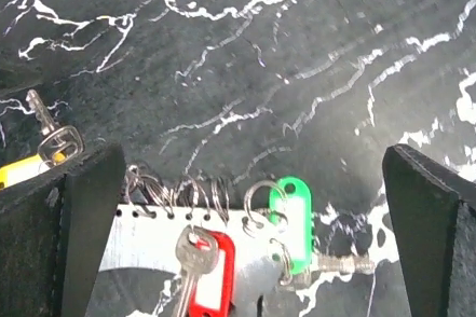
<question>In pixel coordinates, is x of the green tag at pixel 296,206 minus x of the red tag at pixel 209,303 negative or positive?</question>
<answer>Positive</answer>
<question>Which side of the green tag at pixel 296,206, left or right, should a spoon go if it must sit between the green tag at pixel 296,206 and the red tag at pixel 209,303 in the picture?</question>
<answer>Left</answer>
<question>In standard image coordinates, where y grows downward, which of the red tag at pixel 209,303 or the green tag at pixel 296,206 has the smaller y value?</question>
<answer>The green tag</answer>
